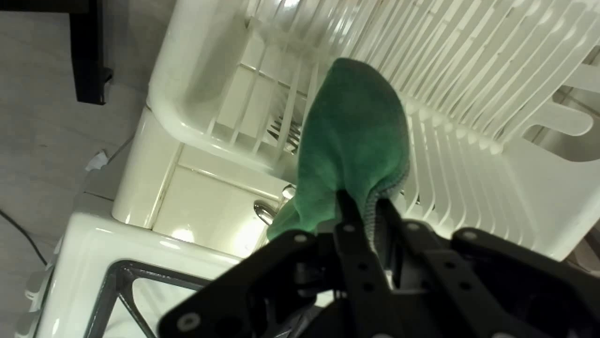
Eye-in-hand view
Pick the nearer of the spot at pixel <413, 272> and the white dish rack at <187, 107>.
Answer: For the spot at pixel <413, 272> versus the white dish rack at <187, 107>, closer to the camera is the spot at pixel <413, 272>.
Give me the depth of the spot at pixel <355, 95>. Answer in m. Roughly is fine.
Answer: The spot at pixel <355, 95> is at a depth of 0.15 m.
What is the depth value of the spot at pixel <153, 253>? Answer in m. Roughly is fine.
Answer: The z-distance from the camera to the spot at pixel <153, 253> is 0.37 m.
Compute the norm of the vector from the spot at pixel <217, 163> to the white dish rack at <187, 107>. Answer in m. Roughly is fine.
Answer: A string stretched from the spot at pixel <217, 163> to the white dish rack at <187, 107> would measure 0.13 m.
the spot at pixel <143, 72> vs the spot at pixel <217, 163>, which is further away
Answer: Between the spot at pixel <143, 72> and the spot at pixel <217, 163>, the more distant from the lens is the spot at pixel <143, 72>.
From the camera, how far is the spot at pixel <63, 280>? Answer in m. Roughly is fine.
Answer: The camera sees the spot at pixel <63, 280> at a depth of 0.37 m.
In three-dimensional space, how far apart are the spot at pixel <63, 280> and the spot at pixel <153, 253>? Answer in m. Roughly is fine.
Answer: A straight line from the spot at pixel <63, 280> to the spot at pixel <153, 253> would be 0.10 m long.
